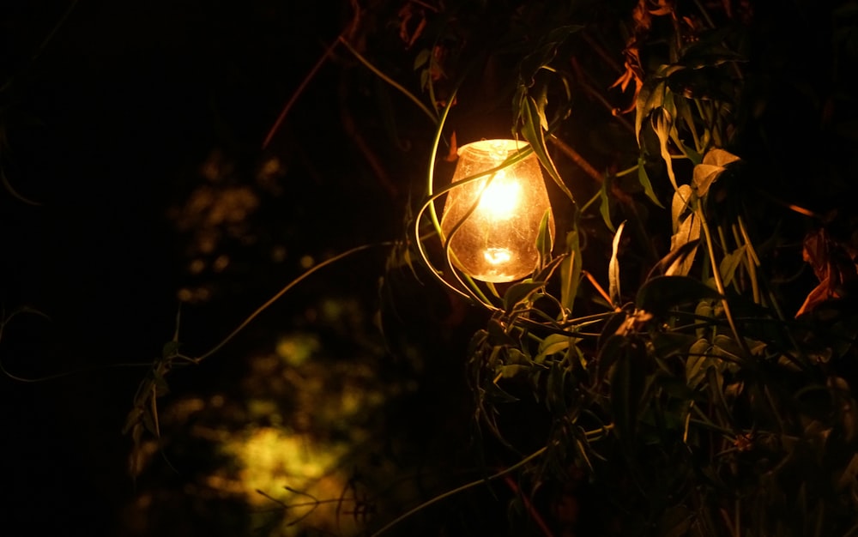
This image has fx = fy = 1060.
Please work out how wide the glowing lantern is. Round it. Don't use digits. nine centimetres
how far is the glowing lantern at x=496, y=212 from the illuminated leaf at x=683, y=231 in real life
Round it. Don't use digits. sixteen centimetres
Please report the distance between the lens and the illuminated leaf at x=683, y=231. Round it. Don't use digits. eighty-one centimetres
